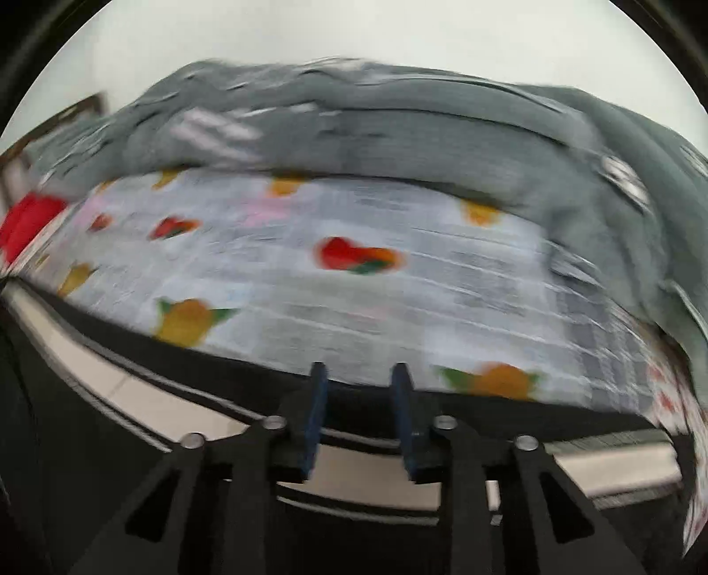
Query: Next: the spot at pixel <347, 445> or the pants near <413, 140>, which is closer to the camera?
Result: The spot at pixel <347, 445>
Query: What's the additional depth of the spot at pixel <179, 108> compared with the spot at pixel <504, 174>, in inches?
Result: Around 3.2 in
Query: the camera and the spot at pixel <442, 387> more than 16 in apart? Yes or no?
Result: No
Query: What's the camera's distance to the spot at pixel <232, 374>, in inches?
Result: Around 5.8 in
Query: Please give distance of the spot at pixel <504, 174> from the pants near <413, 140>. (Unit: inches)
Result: Around 4.2 in
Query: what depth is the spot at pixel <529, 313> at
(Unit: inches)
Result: Around 8.6 in
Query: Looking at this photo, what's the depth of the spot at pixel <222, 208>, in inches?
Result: Around 12.1 in
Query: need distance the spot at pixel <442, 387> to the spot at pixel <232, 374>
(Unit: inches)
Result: Around 5.2 in
